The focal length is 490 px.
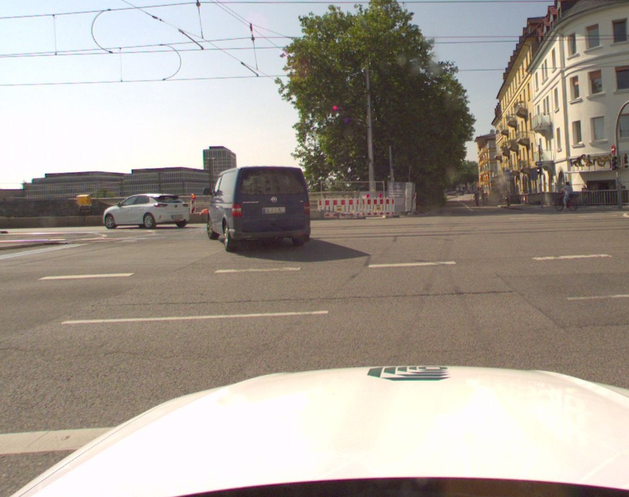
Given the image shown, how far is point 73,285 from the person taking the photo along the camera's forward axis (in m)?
8.81

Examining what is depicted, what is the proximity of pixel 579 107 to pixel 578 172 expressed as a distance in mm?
4885

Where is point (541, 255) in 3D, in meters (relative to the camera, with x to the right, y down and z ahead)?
(4.40, 0.17, 8.93)

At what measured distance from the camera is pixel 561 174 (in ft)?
129

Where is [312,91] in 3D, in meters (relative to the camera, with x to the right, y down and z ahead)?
(0.00, -11.66, 36.37)

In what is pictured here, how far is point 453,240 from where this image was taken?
1161 centimetres

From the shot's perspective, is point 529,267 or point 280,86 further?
point 280,86

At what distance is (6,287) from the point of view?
9011 millimetres

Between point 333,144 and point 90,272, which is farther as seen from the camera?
point 333,144

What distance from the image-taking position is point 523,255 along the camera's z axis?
906 centimetres

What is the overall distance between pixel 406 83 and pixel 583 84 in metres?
13.8

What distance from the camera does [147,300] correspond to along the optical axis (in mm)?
7227

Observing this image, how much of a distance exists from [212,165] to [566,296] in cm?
5711

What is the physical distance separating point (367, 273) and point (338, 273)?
1.69 feet

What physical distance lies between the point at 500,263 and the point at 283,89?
96.8ft

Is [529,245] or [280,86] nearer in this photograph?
[529,245]

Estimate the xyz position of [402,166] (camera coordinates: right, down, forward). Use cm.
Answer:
(638, -577, 3404)

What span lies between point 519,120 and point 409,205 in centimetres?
4015

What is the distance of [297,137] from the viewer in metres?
40.6

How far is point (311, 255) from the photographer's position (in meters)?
10.6

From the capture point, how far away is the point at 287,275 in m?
8.62

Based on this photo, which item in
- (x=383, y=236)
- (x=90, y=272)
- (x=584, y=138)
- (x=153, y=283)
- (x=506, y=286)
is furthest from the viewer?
(x=584, y=138)

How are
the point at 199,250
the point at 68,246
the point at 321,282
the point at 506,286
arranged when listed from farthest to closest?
1. the point at 68,246
2. the point at 199,250
3. the point at 321,282
4. the point at 506,286
